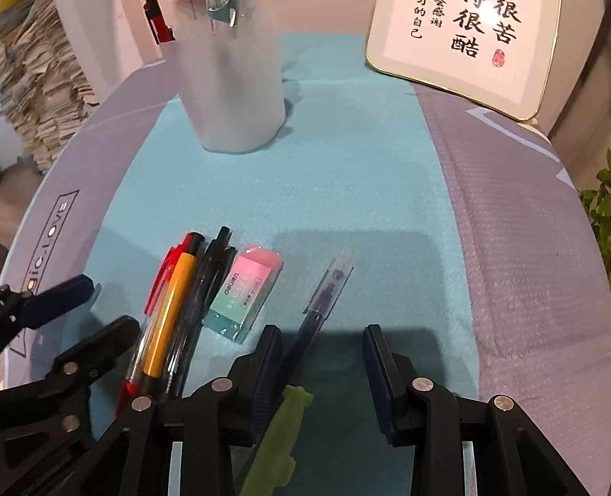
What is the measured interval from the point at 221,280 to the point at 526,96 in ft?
1.026

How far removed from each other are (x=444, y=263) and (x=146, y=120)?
298 millimetres

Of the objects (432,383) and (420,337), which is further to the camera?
(420,337)

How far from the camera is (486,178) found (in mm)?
164

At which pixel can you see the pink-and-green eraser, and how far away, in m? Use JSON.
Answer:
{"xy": [245, 298], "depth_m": 0.125}

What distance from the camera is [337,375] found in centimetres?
11.3

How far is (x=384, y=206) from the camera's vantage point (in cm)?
15.6

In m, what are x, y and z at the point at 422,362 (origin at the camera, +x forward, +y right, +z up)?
(0.112, 0.053, -0.052)

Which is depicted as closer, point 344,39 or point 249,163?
point 249,163

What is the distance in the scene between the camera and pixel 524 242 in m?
0.137

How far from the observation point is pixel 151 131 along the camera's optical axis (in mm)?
222

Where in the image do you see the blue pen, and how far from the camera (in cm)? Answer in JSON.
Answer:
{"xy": [321, 300], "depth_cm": 13.1}

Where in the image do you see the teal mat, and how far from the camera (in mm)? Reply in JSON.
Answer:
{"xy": [348, 188], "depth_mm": 165}

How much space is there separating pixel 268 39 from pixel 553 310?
0.777ft

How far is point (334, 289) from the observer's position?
134 mm

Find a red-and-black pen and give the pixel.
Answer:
(158,21)

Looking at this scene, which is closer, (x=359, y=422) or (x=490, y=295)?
(x=359, y=422)

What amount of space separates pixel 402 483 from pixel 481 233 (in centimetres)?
14.4

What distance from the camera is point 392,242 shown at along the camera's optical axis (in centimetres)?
14.4

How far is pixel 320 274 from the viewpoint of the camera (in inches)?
5.45

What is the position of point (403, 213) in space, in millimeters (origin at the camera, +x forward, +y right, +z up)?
(153, 56, 20)
